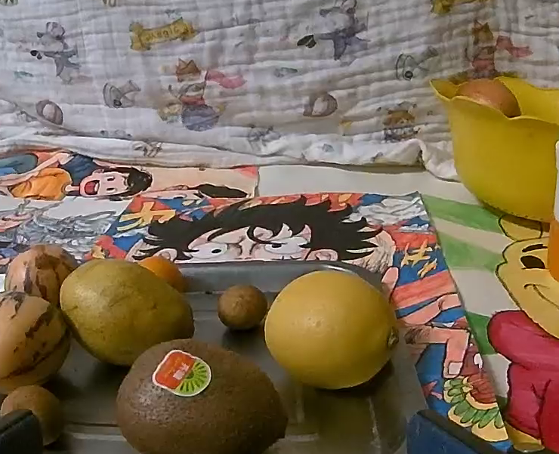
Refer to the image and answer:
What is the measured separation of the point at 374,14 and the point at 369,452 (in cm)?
45.0

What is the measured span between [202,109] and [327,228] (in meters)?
0.223

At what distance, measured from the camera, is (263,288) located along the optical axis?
0.365 m

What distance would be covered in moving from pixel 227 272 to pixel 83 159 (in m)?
0.329

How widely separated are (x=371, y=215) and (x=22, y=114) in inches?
17.12

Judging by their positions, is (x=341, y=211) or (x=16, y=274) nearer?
(x=16, y=274)

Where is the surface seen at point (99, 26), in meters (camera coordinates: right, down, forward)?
(-0.190, -0.221, 0.565)

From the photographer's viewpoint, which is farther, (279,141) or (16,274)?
(279,141)

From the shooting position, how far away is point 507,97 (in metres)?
0.468

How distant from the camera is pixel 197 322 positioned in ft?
1.074

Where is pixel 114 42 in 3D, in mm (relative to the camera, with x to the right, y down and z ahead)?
(-173, -202, 570)

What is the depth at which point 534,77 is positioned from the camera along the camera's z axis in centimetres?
55.4

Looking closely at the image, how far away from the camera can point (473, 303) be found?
1.063ft

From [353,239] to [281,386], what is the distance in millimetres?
188

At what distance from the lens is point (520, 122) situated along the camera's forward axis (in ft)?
1.283

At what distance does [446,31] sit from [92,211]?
394 millimetres

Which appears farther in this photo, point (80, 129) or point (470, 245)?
point (80, 129)

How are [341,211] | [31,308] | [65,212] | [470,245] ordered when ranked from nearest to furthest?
[31,308] → [470,245] → [341,211] → [65,212]

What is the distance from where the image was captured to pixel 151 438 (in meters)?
0.196

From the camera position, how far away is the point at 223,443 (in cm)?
19.3

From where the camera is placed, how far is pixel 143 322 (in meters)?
0.265

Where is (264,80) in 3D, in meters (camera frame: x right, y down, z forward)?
(-0.014, -0.153, 0.579)

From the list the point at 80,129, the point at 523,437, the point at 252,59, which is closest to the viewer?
the point at 523,437
